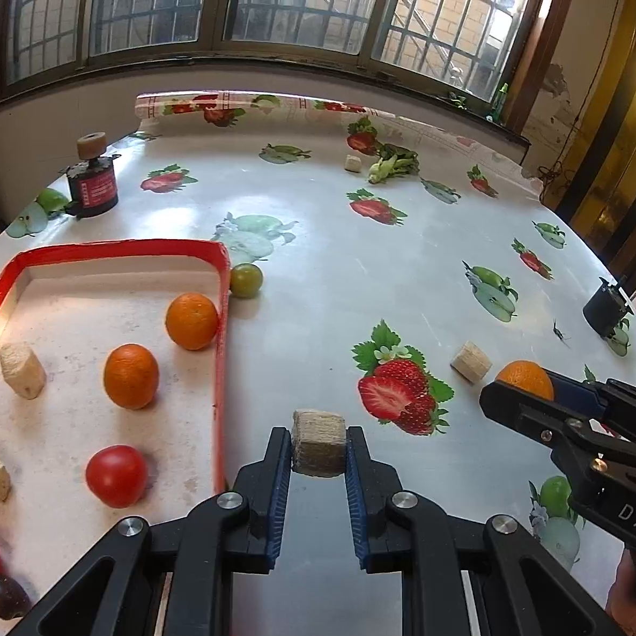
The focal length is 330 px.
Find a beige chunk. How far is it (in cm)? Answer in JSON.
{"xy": [318, 431], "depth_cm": 11.2}
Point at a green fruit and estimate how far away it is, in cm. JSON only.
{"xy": [246, 279], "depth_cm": 23.7}
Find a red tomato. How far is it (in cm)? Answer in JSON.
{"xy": [116, 473], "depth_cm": 12.8}
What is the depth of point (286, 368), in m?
0.217
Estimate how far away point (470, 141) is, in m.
0.521
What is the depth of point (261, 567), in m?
0.067
